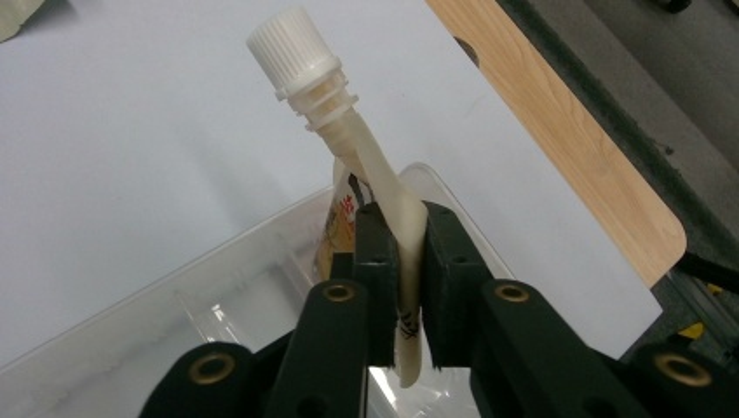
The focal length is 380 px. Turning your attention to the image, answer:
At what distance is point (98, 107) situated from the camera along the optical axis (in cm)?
23.7

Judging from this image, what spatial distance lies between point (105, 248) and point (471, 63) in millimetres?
288

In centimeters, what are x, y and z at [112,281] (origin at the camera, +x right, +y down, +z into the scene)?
(-14.2, 4.0, 20.8)

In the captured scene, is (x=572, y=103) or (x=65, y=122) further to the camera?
(x=572, y=103)

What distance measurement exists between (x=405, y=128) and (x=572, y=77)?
1152mm

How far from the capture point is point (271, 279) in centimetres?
22.5

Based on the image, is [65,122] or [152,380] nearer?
[152,380]

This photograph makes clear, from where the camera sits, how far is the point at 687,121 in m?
1.221

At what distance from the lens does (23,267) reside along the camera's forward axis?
0.662 ft

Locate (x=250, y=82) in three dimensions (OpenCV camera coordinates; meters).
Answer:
(-0.083, -0.088, 0.263)

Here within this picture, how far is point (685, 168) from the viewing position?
1159 mm

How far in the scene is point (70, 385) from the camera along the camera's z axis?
0.616 feet

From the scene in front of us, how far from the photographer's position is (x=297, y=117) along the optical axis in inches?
10.28

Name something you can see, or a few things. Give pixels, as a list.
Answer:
- clear plastic container (175, 295)
- white spout pouch (370, 164)

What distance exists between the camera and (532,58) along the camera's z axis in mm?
352

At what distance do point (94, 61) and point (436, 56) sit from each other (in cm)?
24.1

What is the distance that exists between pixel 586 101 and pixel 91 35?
4.173ft

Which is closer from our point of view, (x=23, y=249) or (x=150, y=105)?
(x=23, y=249)
